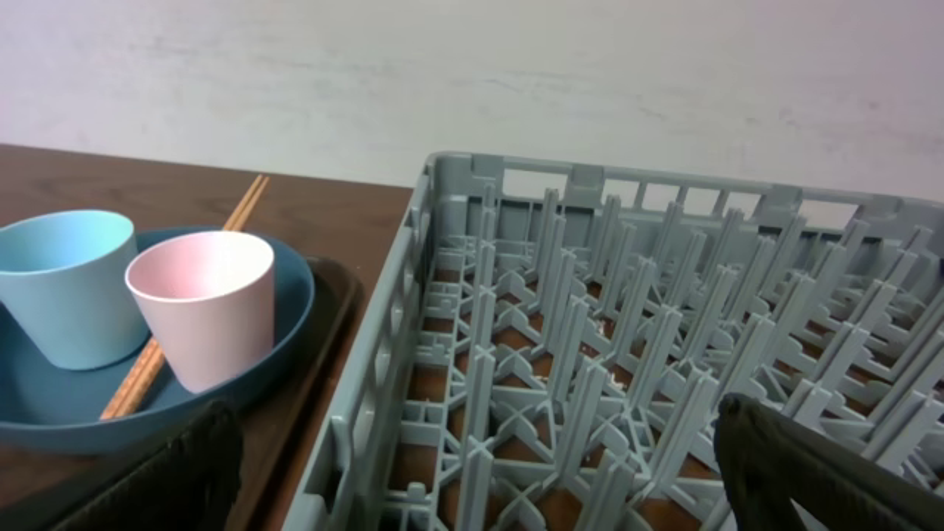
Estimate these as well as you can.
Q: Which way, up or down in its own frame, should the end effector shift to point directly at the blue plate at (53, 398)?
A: down
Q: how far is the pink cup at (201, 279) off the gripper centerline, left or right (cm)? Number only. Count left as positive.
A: +17.2
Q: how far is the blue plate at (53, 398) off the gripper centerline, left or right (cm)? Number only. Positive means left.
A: +25.0
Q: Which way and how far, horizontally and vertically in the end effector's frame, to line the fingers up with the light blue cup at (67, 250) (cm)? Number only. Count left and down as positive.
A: [+26.4, +5.0]
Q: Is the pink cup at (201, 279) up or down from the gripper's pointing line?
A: down
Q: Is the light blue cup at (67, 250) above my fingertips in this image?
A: yes
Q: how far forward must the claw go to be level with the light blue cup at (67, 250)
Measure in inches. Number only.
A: 8.4
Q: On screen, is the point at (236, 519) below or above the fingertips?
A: below
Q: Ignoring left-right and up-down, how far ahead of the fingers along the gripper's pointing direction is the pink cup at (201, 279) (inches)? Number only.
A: 7.9
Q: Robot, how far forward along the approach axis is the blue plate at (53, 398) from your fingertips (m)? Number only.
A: 0.152
